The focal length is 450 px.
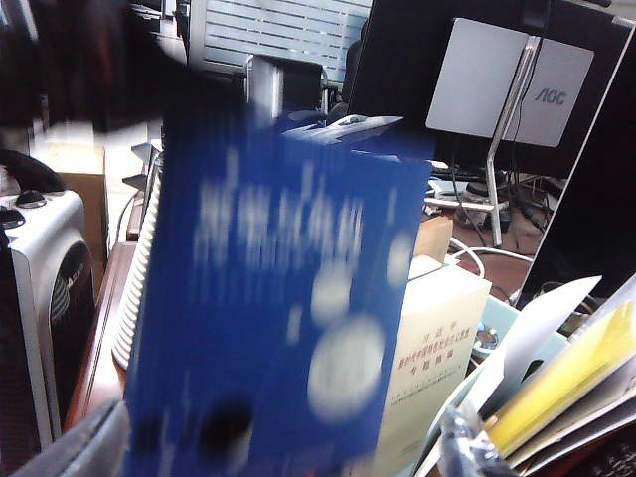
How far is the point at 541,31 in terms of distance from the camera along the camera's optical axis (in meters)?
1.029

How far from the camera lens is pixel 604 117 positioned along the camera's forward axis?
0.527 metres

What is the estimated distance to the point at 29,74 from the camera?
16.5 centimetres

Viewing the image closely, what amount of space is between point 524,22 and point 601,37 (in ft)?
0.741

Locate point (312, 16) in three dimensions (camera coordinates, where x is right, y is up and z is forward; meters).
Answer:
(-0.061, 1.207, 2.483)

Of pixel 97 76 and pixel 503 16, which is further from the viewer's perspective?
pixel 503 16

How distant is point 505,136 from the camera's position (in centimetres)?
110.3

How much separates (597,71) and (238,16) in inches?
73.09

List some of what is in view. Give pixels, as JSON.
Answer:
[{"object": "blue cover", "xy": [279, 309]}]

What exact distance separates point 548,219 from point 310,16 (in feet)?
5.831

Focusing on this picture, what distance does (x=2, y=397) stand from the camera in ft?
1.619

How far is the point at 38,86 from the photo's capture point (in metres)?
0.168

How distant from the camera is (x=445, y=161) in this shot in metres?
1.108

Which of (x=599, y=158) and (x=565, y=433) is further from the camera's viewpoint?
(x=599, y=158)

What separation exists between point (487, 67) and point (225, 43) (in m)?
1.801

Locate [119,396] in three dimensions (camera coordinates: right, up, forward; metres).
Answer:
(-0.221, -0.172, 0.491)

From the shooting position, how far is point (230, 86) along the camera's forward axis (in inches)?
8.02

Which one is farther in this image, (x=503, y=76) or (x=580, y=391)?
(x=503, y=76)
